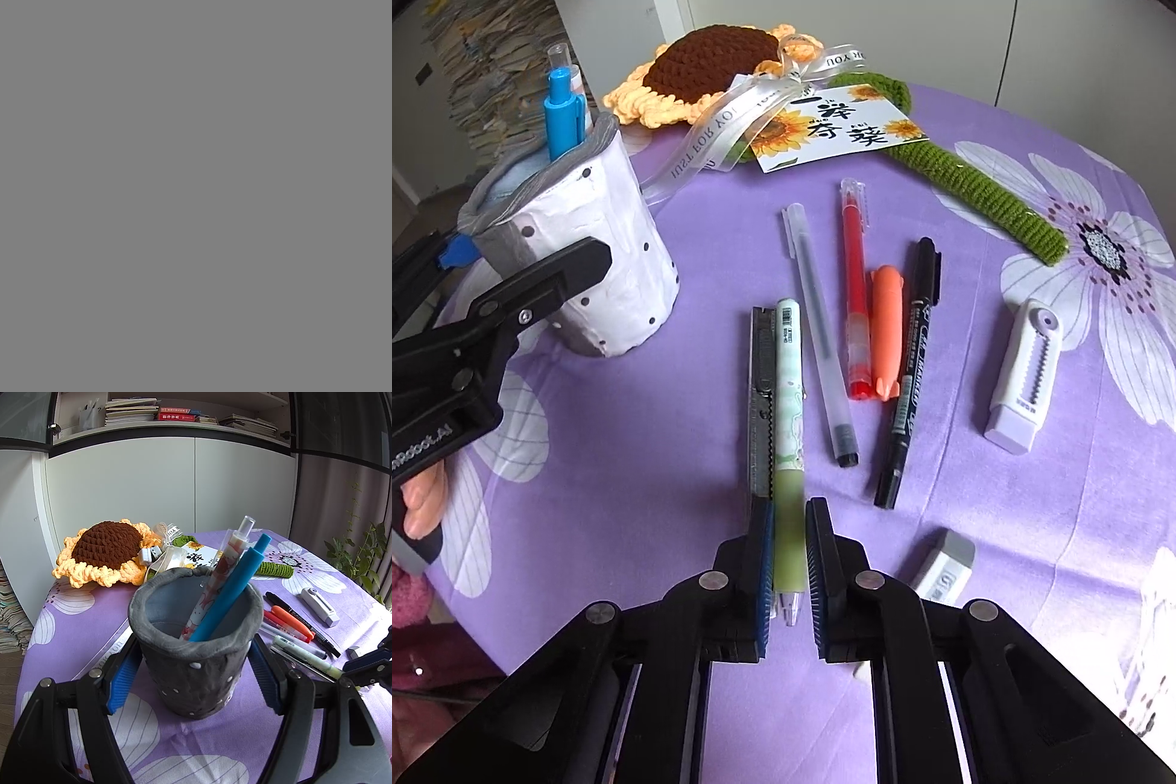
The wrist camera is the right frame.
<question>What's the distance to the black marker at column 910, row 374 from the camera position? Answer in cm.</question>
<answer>14.1 cm.</answer>
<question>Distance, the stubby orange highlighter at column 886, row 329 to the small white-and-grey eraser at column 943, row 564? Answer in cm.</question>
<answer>9.5 cm.</answer>
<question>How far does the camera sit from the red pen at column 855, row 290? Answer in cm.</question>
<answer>16.5 cm.</answer>
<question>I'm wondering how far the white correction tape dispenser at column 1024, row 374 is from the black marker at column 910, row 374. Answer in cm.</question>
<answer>5.1 cm.</answer>
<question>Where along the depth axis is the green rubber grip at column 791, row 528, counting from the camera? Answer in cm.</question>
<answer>12.0 cm.</answer>
